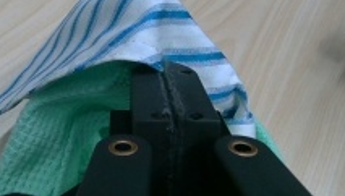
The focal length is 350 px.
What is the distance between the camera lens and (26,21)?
221 millimetres

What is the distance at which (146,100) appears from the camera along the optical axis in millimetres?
91

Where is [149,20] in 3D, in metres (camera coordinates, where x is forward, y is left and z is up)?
(0.133, 0.009, 0.030)

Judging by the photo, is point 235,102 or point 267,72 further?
point 267,72

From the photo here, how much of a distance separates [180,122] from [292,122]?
0.18 m

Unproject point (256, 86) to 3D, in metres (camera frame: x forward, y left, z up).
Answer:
(0.255, -0.058, 0.008)

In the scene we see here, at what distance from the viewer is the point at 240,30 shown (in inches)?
11.17

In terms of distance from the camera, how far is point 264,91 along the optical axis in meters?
0.25

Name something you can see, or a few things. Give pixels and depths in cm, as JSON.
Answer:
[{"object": "striped cloth", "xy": [143, 28], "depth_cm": 13.2}]

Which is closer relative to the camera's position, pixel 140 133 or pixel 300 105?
pixel 140 133

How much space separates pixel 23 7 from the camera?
8.89 inches

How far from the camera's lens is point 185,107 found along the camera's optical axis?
89 millimetres

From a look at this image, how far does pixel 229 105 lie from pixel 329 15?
0.782ft

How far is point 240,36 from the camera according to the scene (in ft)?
0.92

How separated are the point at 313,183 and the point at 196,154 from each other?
16.5cm

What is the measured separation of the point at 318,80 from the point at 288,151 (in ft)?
0.25

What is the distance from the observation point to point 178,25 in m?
0.14
